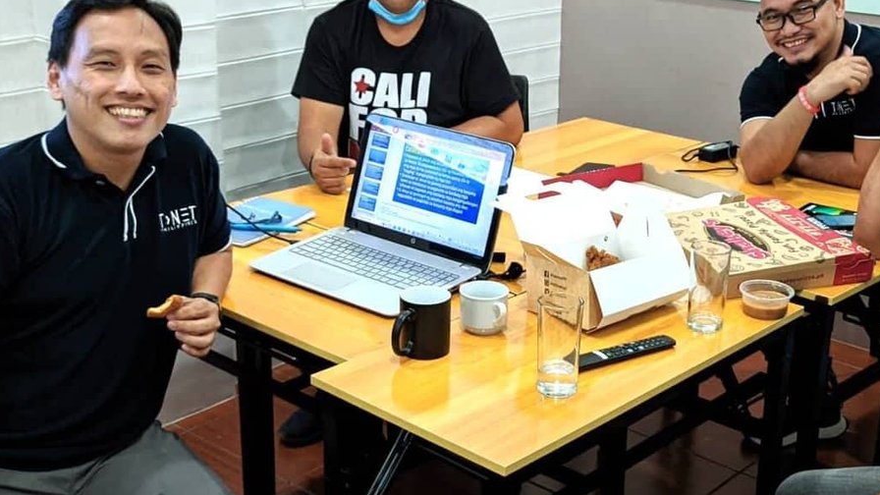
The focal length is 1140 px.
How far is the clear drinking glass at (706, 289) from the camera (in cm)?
221.5
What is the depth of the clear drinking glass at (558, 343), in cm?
195.7
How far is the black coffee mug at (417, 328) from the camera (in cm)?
194.8
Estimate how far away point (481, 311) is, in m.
2.074
